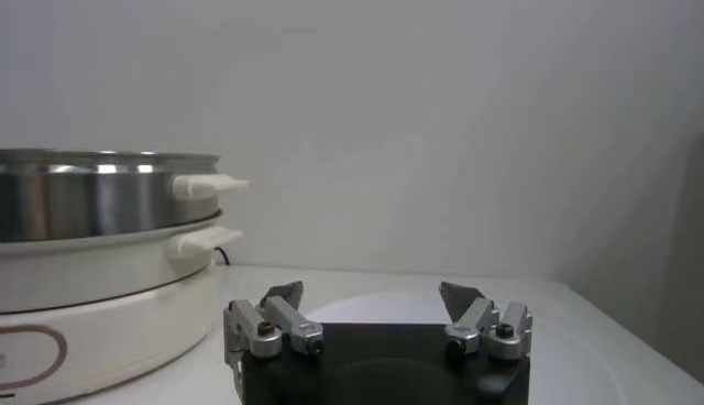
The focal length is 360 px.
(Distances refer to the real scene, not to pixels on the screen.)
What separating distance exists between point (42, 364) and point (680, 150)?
932 millimetres

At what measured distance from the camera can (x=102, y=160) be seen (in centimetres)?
31.0

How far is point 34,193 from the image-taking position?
0.28m

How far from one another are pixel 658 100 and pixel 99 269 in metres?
0.85

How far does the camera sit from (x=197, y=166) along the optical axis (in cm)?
39.1

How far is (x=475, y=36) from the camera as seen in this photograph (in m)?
0.65

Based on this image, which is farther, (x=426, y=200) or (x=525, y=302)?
(x=426, y=200)

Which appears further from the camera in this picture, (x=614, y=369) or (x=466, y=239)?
(x=466, y=239)

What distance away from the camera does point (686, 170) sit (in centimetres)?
63.8

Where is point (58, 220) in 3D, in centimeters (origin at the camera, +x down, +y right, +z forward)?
(1.4, -24.4, 29.2)

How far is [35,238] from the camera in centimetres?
28.6

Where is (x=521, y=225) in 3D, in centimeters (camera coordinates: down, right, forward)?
(4.0, 31.6, 68.4)

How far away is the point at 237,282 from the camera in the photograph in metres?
0.65

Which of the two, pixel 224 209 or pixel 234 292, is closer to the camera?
pixel 234 292

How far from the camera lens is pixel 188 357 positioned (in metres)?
0.40

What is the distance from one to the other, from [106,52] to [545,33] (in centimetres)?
85.4

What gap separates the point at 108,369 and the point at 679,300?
900 millimetres

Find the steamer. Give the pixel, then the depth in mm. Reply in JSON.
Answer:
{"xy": [99, 220], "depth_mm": 309}
